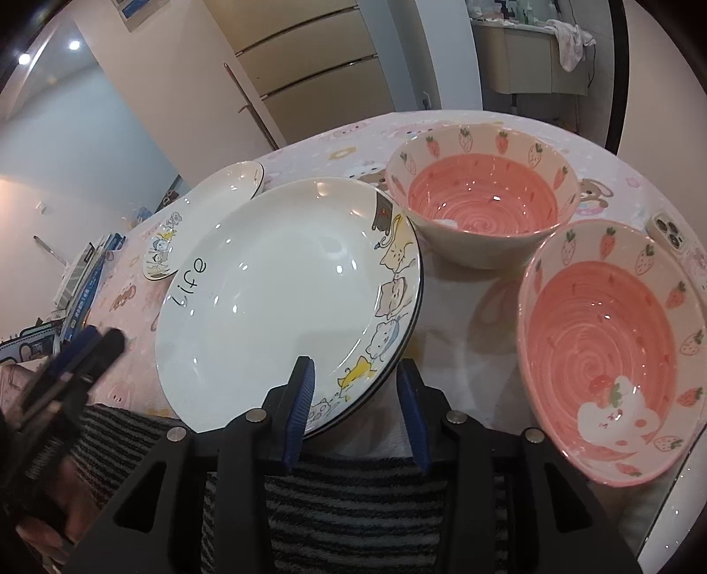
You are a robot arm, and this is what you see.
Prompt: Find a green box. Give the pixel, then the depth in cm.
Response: I don't see a green box.

Prompt: Work out how far the striped cloth at pixel [354, 508] is from the camera's viewpoint. Answer in a sentence.
Response: The striped cloth at pixel [354, 508] sits about 9.0cm away.

Prompt: Identify the one closer to the camera: the surface at [496, 209] or the surface at [551, 238]. Tell me briefly.
Response: Should be the surface at [551, 238].

